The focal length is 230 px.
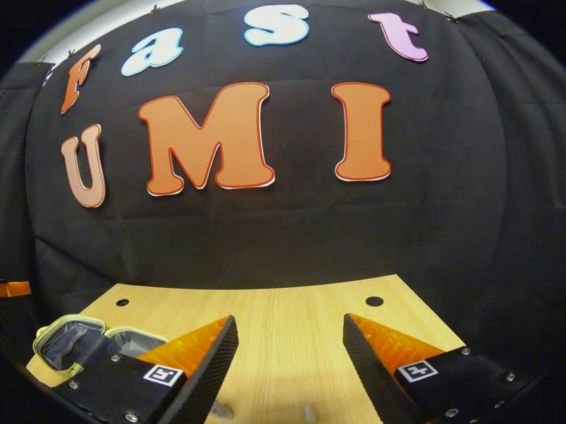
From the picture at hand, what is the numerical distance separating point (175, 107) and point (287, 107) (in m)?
0.30

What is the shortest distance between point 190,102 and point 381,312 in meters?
0.83

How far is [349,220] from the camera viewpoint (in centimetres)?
62.9

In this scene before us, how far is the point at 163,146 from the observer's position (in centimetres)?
52.7

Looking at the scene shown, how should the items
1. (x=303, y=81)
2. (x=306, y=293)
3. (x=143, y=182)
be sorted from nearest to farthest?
(x=303, y=81)
(x=143, y=182)
(x=306, y=293)

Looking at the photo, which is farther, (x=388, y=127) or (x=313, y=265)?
(x=313, y=265)

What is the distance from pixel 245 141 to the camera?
1.758ft

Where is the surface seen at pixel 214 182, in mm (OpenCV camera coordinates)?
(-180, -91, 573)

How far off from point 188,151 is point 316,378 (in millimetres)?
674

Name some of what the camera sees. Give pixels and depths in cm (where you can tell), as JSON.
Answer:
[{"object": "black cloth wall", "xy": [283, 234], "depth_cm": 63.7}, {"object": "suitcase", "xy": [71, 342]}]

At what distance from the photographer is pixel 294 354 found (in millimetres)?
410

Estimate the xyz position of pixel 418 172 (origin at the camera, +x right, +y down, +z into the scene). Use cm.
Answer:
(40.6, -13.9, 58.0)

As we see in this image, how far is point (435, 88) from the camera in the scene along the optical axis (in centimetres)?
48.4

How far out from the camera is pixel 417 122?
52.8cm

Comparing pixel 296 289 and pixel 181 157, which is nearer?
pixel 181 157

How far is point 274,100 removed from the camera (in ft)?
1.65

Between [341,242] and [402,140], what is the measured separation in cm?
39.1

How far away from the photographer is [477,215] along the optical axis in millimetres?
584
